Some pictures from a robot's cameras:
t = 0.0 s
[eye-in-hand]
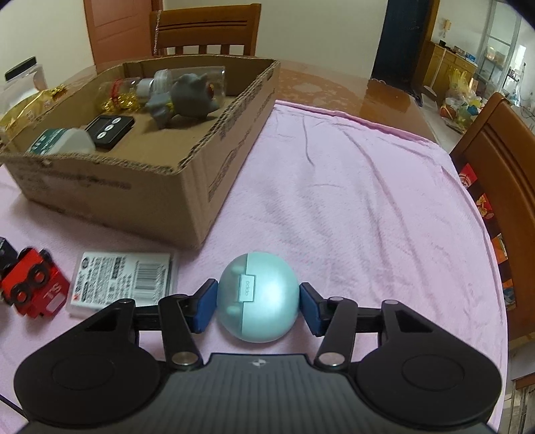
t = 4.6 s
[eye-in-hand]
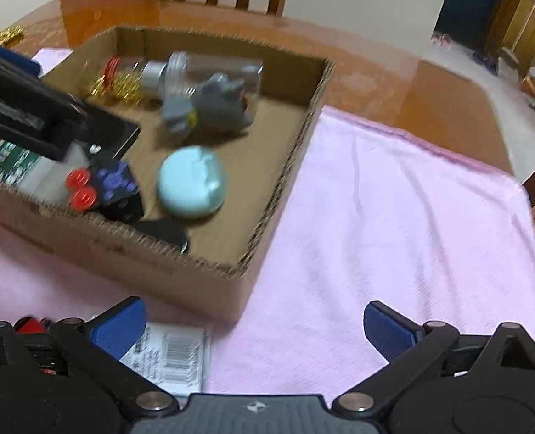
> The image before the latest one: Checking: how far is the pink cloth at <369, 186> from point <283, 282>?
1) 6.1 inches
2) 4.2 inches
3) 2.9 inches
1
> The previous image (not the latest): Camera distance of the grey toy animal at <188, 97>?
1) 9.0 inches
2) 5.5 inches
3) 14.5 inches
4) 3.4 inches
1
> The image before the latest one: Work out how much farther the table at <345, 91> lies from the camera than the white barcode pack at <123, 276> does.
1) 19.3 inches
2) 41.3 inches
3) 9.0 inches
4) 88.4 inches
3
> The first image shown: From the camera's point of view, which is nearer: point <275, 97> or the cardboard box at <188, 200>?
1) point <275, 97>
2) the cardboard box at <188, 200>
2
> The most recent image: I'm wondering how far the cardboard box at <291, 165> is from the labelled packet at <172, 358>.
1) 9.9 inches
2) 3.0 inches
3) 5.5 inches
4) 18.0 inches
3
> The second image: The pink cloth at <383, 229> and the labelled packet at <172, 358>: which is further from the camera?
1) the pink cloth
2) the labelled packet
1
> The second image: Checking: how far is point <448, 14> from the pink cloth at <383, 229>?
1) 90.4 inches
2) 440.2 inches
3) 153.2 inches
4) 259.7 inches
3
